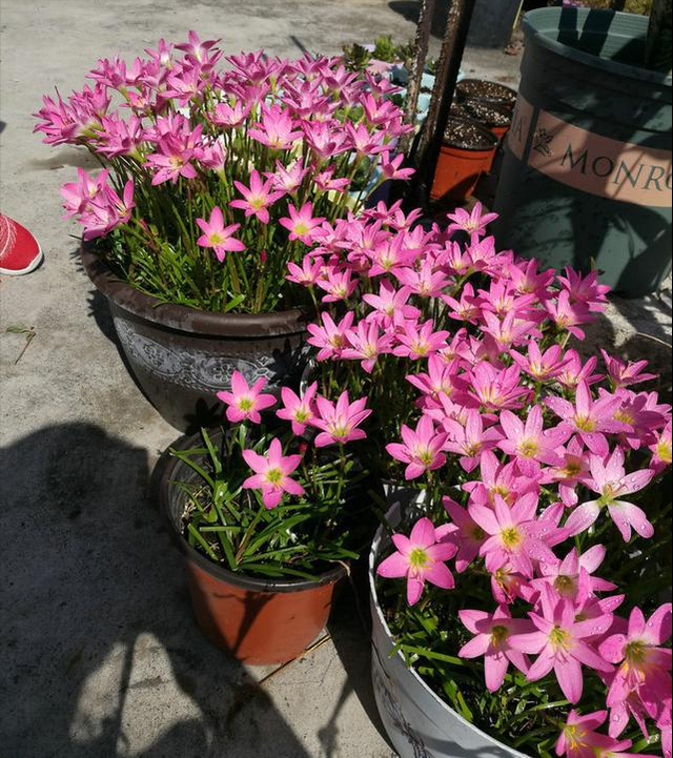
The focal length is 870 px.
the pink flower at (562, 643) grasp width: 7 cm
the terracotta pot at (242, 596) vs the metal bucket planter at (590, 151) bigger: The metal bucket planter
closer to camera (the gray ceramic pot at (197, 347) vs the pink flower at (562, 643)): The pink flower
the metal bucket planter at (590, 151) distance from viewpoint: 102 cm
